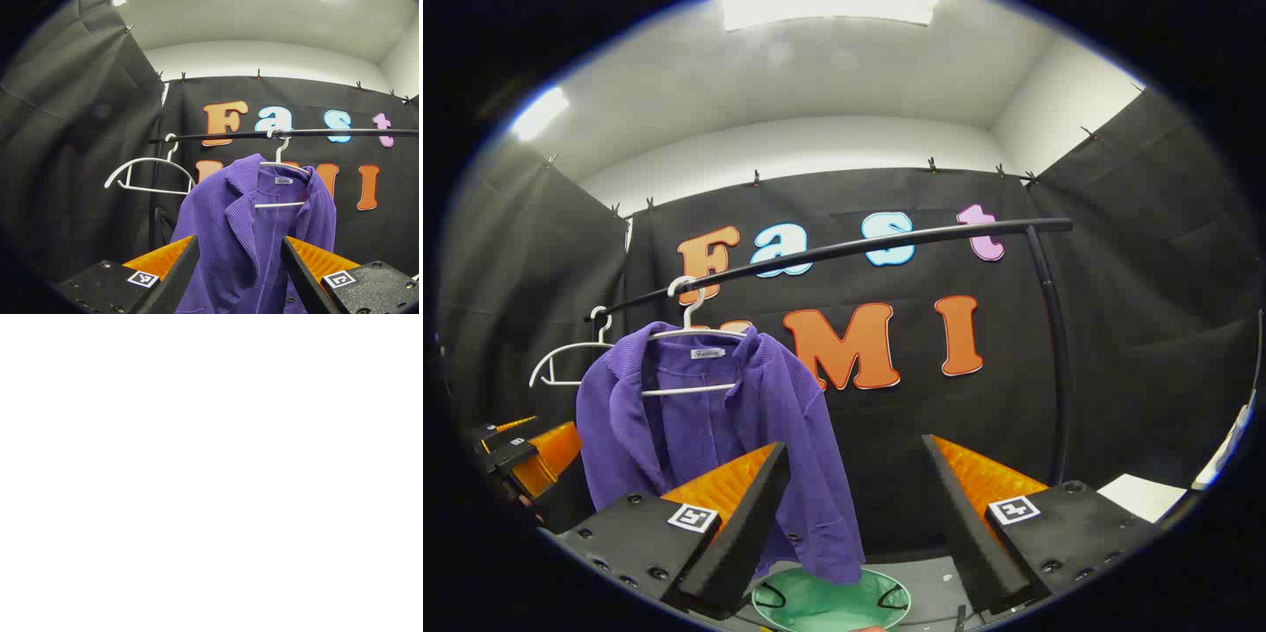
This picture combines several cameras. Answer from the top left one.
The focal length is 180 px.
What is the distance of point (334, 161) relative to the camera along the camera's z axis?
74.5 cm

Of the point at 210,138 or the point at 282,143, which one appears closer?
the point at 210,138

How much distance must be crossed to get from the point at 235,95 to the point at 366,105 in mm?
885

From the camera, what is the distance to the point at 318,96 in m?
0.88

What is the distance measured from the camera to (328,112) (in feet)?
2.77

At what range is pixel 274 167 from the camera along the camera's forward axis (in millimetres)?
361

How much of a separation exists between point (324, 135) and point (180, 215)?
1.081 feet

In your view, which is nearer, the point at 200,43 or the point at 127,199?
the point at 127,199

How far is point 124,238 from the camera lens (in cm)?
72.1

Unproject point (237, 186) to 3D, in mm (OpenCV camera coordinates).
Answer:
(43, 52, 264)

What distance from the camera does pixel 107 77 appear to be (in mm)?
603

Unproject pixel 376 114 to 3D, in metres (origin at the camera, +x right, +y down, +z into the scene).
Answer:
(1.018, -0.318, 0.672)

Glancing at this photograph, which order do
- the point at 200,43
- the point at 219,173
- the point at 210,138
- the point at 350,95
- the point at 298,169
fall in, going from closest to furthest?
1. the point at 219,173
2. the point at 298,169
3. the point at 210,138
4. the point at 350,95
5. the point at 200,43

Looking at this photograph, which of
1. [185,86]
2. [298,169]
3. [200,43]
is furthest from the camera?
[200,43]

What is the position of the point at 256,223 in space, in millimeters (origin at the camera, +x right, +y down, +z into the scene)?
(91, 155, 320)

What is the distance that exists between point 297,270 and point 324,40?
256.0 centimetres

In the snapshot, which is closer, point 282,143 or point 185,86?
point 282,143

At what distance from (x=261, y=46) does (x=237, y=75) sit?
112.5 centimetres

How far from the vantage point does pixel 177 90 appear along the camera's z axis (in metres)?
1.19

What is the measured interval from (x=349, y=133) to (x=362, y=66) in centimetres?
222.9

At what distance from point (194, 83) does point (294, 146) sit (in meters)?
0.85

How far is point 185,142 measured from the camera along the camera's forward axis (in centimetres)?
104.1

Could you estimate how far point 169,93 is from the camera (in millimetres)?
1204
